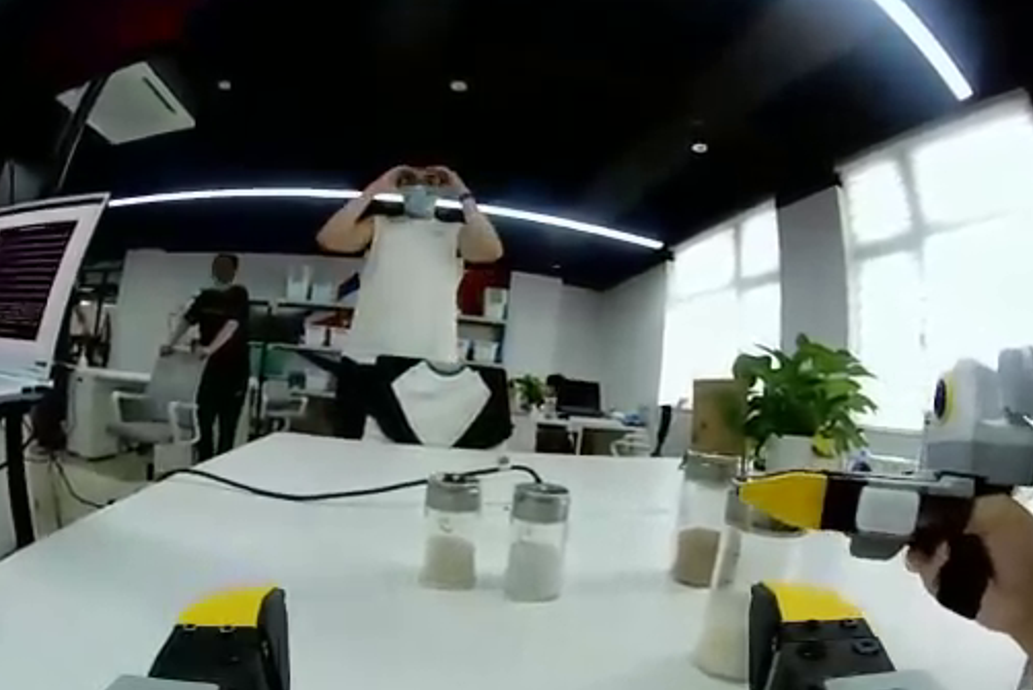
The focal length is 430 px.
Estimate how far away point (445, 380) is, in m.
1.408
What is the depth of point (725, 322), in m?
3.433
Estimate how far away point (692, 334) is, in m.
3.906
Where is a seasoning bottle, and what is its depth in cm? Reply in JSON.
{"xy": [533, 579], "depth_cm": 31.6}
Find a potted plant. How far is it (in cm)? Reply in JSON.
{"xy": [807, 400], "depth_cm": 79.4}
